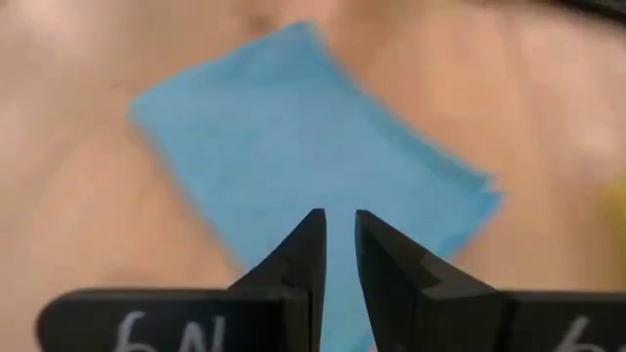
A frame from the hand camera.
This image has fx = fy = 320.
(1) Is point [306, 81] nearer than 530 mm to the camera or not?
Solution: Yep
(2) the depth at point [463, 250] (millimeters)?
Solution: 202 mm
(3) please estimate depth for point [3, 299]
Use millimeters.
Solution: 142 mm
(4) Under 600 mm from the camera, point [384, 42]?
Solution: Yep
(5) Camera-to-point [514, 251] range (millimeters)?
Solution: 209 mm
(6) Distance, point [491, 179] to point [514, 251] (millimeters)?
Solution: 55 mm
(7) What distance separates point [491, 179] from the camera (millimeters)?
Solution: 237 mm
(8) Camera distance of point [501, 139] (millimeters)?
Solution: 260 mm
